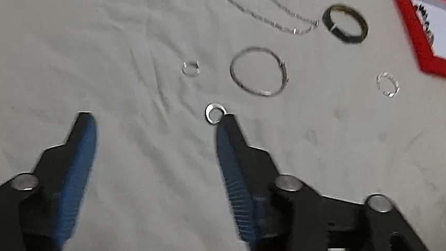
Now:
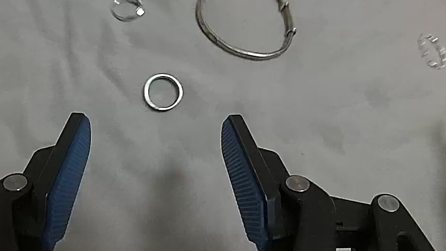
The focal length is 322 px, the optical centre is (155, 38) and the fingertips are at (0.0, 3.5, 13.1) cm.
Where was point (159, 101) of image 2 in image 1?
[214, 119]
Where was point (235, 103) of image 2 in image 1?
[254, 120]
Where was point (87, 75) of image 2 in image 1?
[174, 107]
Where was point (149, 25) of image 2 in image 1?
[204, 78]
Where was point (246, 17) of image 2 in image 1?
[259, 71]
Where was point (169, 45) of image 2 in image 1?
[217, 89]
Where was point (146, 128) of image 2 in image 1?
[208, 137]
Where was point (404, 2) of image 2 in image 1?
[367, 53]
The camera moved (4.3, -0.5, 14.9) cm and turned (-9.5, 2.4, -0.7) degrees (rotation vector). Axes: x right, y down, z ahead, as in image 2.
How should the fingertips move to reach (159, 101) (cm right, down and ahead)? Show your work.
In image 1: (214, 119)
Lens distortion: too large to triangulate
Estimated depth ≈ 17.1 cm
Right of the camera = (x − centre x) × depth / focal length = (159 − 155) × 17.1 / 322 = 0.2 cm
Down from the camera = (y − centre y) × depth / focal length = (101 − 38) × 17.1 / 322 = 3.3 cm
Offset = (right, down, depth) − fingertips = (0.2, 3.3, 17.1) − (0.0, 3.5, 13.1) = (0.2, -0.2, 4.0) cm
Would the fingertips close on that exact spot? no
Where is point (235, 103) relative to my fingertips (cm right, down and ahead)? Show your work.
In image 1: (254, 120)
Lens distortion: too large to triangulate
Estimated depth ≈ 17.3 cm
Right of the camera ≈ 4.5 cm
Down from the camera ≈ 3.6 cm
Offset = (right, down, depth) − fingertips = (4.5, 3.6, 17.3) − (0.0, 3.5, 13.1) = (4.5, 0.1, 4.2) cm
Would the fingertips close on that exact spot? no
